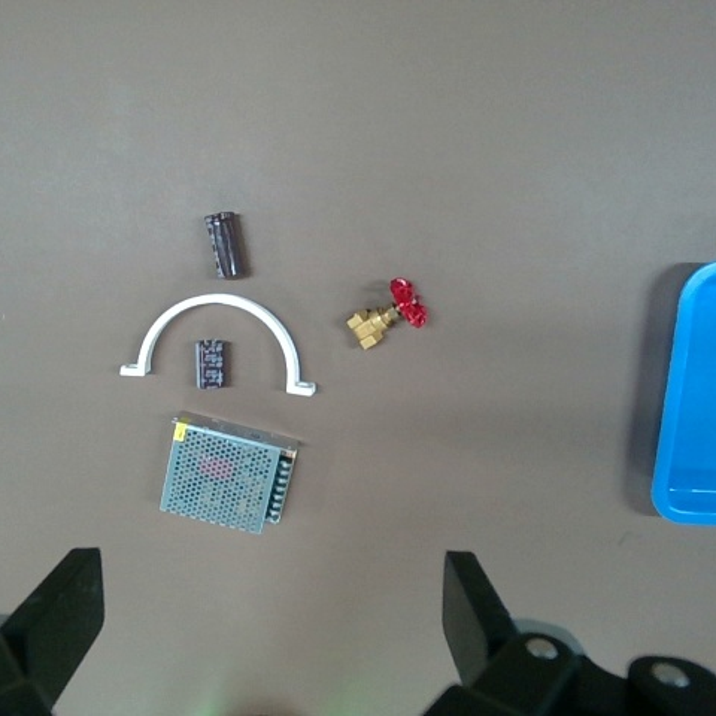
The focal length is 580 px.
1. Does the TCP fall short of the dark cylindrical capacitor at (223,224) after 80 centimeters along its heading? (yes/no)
No.
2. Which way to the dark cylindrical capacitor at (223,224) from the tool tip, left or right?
Left.
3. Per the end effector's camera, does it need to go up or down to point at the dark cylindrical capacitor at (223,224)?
Up.
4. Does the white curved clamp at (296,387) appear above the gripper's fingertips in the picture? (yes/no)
Yes.
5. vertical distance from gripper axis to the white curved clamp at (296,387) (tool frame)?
Up by 0.3 centimeters.
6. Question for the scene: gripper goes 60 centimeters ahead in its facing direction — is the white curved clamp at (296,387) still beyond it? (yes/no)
No.
